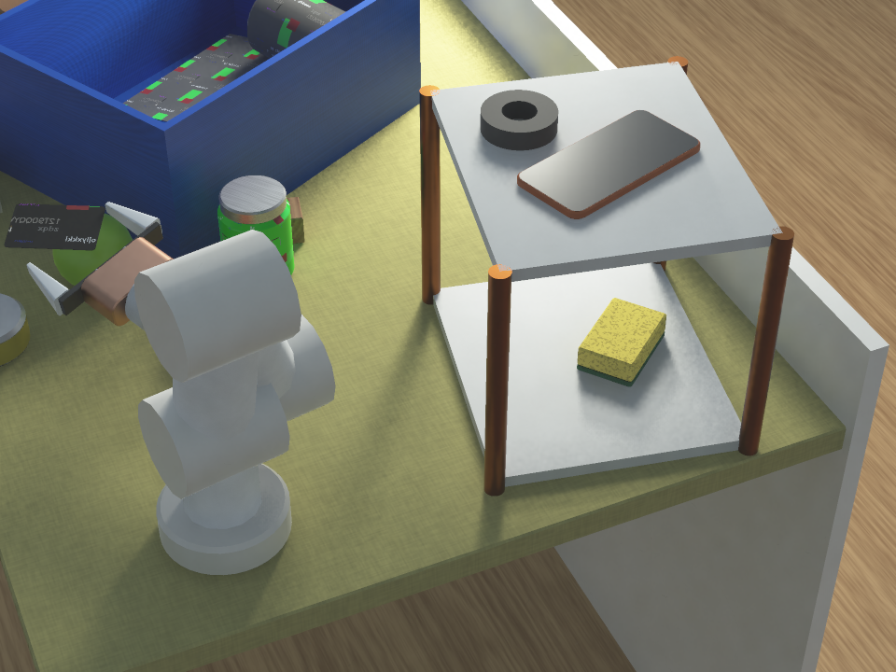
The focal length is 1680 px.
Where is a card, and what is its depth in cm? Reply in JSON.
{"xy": [55, 227], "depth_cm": 157.3}
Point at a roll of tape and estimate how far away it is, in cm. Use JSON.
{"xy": [519, 131], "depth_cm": 146.9}
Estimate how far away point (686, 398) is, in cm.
158.5
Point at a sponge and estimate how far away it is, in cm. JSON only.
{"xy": [622, 342], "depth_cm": 160.3}
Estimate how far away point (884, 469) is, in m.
2.530
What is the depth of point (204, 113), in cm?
168.3
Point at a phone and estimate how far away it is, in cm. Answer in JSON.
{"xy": [608, 163], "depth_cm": 145.0}
